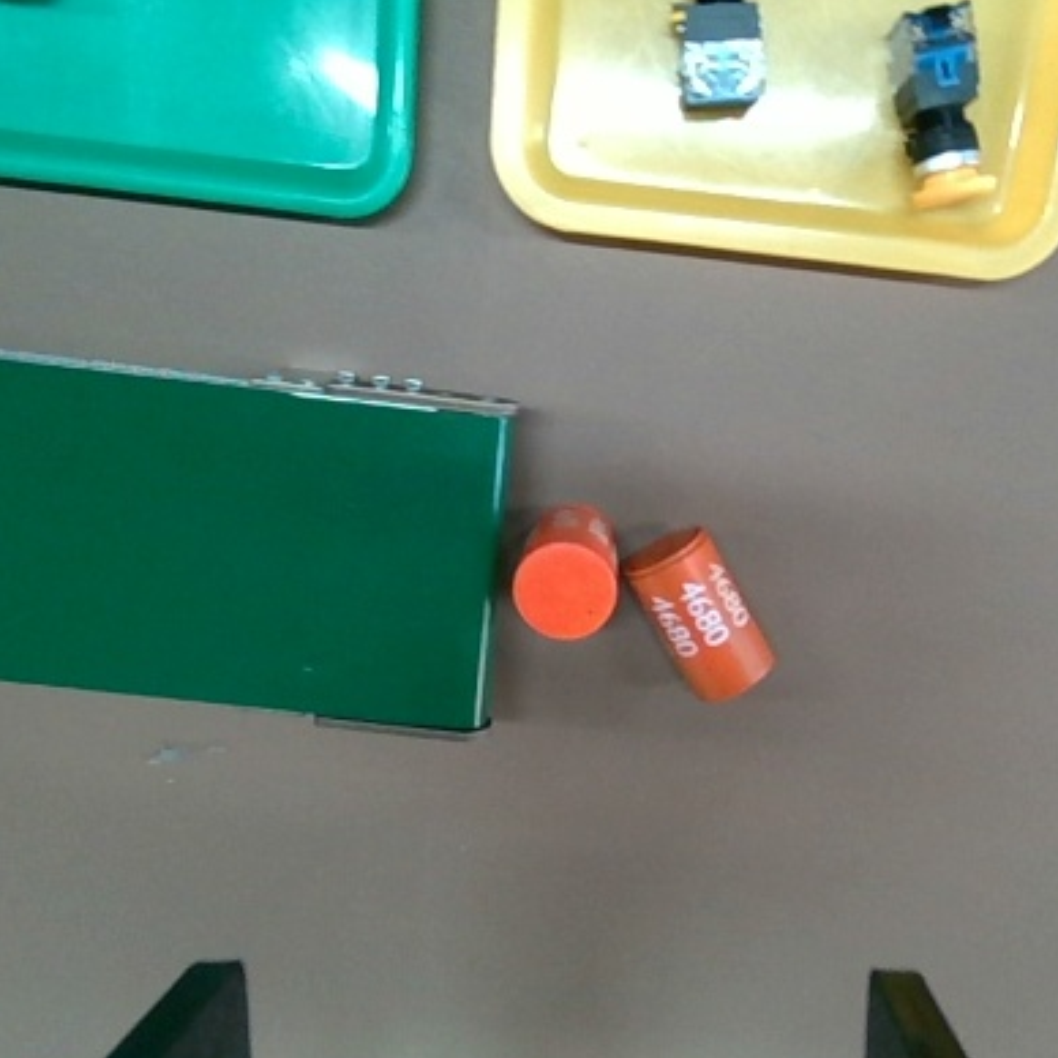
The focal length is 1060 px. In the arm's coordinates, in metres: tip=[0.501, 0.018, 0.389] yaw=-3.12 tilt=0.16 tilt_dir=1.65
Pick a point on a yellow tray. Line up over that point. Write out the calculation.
Yellow tray: at (803, 178)
Spot straight below the gripper: (598, 547)
Error right in the image ≈ 0.099 m
Error up in the image ≈ 0.162 m
Image right, in the arm's axes = (cos(yaw), sin(yaw)) = (cos(-3.12), sin(-3.12)) = (-1.000, -0.022)
Image up, in the arm's axes = (-sin(yaw), cos(yaw)) = (0.022, -1.000)
Move = error right × image right + error up × image up = 0.099 × (-1.000, -0.022) + 0.162 × (0.022, -1.000) = (-0.095, -0.164) m
Target = tip + move = (0.501, 0.018) + (-0.095, -0.164) = (0.406, -0.146) m
Length of the move = √((-0.095)² + (-0.164)²) = 0.190 m
Lined up before moving (within 0.02 m)? 0.190 ≥ 0.02, so no
